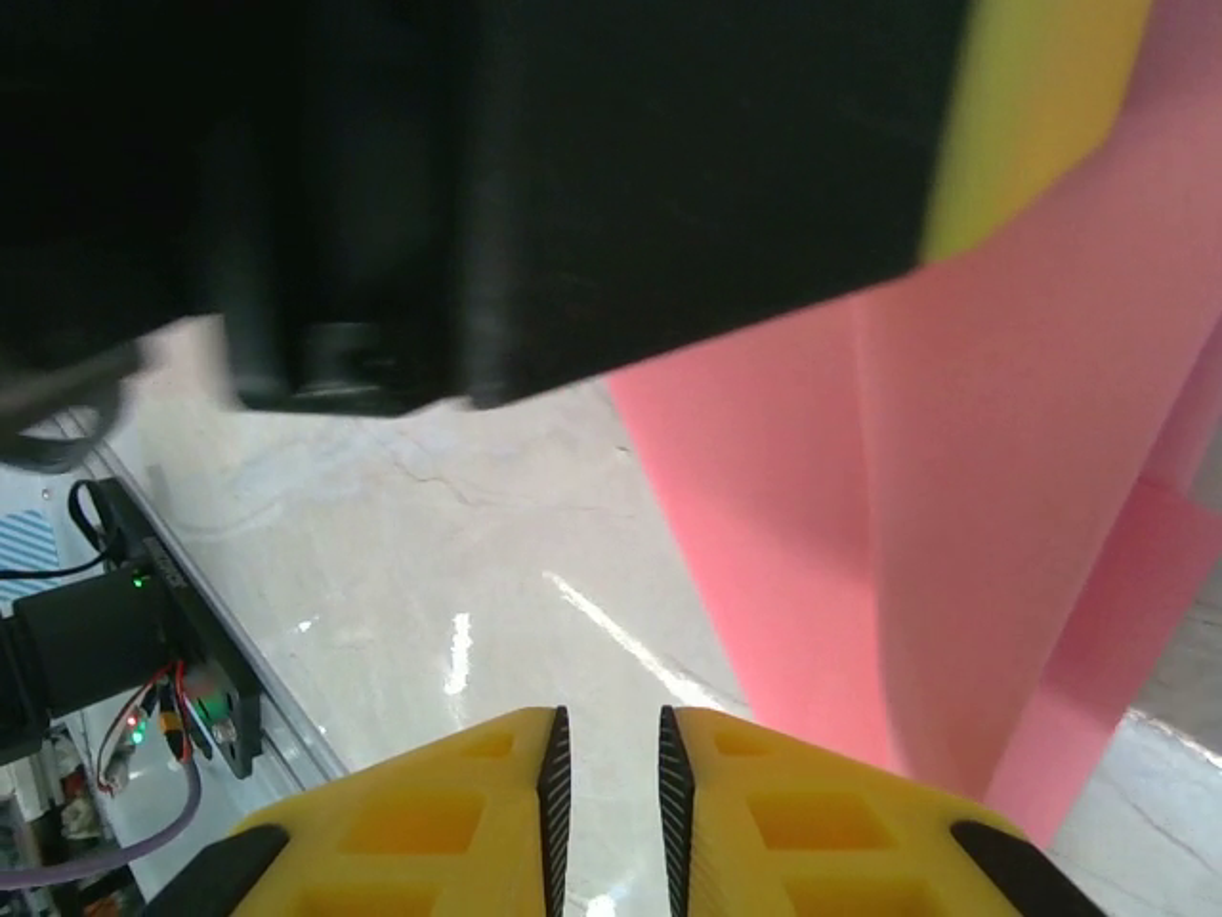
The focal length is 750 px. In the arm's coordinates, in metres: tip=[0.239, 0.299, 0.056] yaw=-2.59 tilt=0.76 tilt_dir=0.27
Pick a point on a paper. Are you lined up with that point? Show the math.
Paper: at (917, 497)
Where the gripper would land if lowered vertically: (798, 617)
Gap right in the image ≈ 0.018 m
Gap up in the image ≈ 0.025 m
Image right, in the arm's axes = (cos(yaw), sin(yaw)) = (cos(-2.59), sin(-2.59)) = (-0.852, -0.524)
Image up, in the arm's axes = (-sin(yaw), cos(yaw)) = (0.524, -0.852)
Move = gap right · image right + gap up · image up = 0.018 · (-0.852, -0.524) + 0.025 · (0.524, -0.852) = (-0.002, -0.031) m
Target = tip + move = (0.239, 0.299) + (-0.002, -0.031) = (0.237, 0.268) m
Distance to move = √((-0.002)² + (-0.031)²) = 0.031 m
Lined up (within 0.02 m)? 0.031 ≥ 0.02, so no
